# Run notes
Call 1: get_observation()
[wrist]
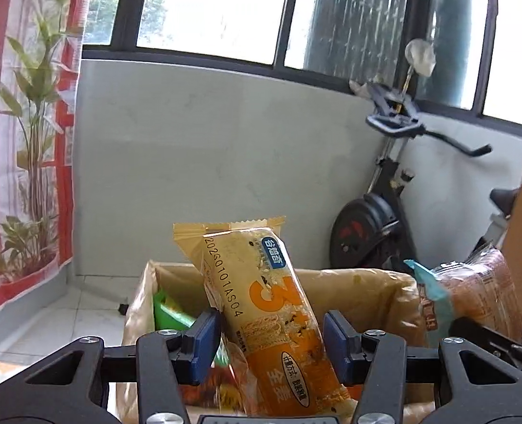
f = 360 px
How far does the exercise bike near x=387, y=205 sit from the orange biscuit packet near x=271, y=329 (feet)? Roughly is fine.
about 4ft
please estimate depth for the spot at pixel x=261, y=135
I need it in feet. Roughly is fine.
about 5ft
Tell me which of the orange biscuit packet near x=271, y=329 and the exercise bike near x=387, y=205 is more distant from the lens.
the exercise bike
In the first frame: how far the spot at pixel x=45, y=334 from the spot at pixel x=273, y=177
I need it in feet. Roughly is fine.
about 4ft
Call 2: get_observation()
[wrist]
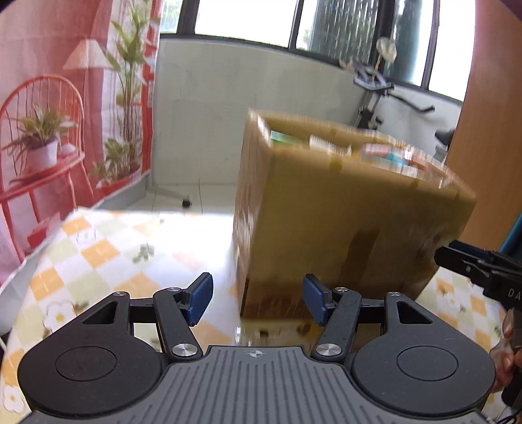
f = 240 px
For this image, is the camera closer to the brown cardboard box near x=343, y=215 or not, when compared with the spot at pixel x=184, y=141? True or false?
true
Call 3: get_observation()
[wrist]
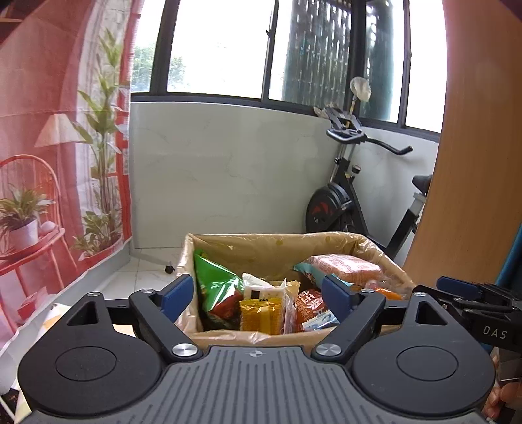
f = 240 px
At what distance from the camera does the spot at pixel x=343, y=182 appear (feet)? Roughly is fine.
about 5ft
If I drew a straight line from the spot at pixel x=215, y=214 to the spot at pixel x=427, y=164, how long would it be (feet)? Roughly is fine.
about 4ft
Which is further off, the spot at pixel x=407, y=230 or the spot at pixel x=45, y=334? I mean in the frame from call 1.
the spot at pixel x=407, y=230
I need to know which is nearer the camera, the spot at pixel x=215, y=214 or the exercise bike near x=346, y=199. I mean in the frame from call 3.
the exercise bike near x=346, y=199
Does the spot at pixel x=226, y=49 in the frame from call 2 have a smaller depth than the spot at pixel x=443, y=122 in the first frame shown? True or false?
true
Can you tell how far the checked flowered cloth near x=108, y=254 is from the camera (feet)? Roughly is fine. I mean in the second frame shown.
about 1ft
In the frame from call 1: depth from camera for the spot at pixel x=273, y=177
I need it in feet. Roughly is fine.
about 5ft
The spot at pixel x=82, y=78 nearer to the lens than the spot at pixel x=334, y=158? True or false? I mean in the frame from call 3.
true
